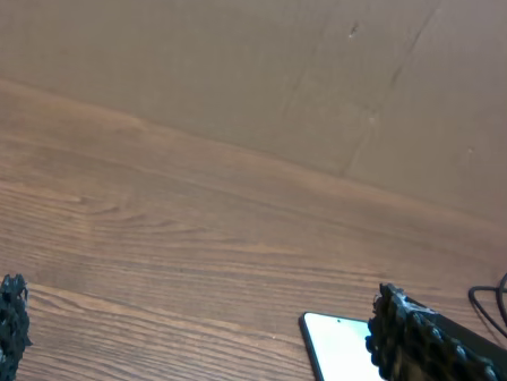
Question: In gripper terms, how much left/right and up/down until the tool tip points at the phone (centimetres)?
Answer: The offset is 11 centimetres right and 19 centimetres down.

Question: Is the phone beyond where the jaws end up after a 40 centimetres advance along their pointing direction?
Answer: no

